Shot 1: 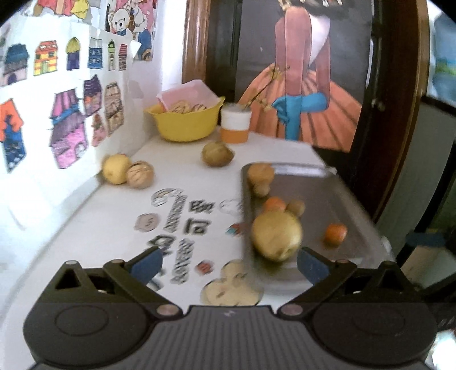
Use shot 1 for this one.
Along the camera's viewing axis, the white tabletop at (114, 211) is 11.4 inches out.
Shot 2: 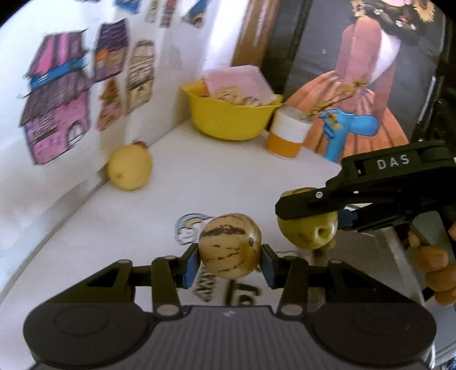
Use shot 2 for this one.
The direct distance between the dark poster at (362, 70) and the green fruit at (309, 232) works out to 29.8 inches.
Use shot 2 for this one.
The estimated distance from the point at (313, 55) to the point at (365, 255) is 26.1 inches.
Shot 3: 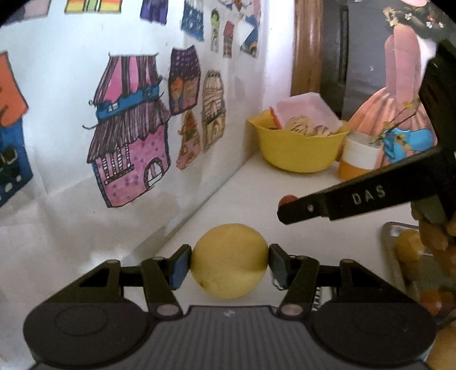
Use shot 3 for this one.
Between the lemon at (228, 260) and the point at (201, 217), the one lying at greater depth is the point at (201, 217).
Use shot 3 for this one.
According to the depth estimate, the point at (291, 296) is 2.6 inches from the camera.
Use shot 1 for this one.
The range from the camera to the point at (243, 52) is 27.7 inches.
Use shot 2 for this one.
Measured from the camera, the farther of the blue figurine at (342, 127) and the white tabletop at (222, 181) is the blue figurine.
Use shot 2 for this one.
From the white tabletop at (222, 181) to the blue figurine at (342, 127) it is 24.9 inches.
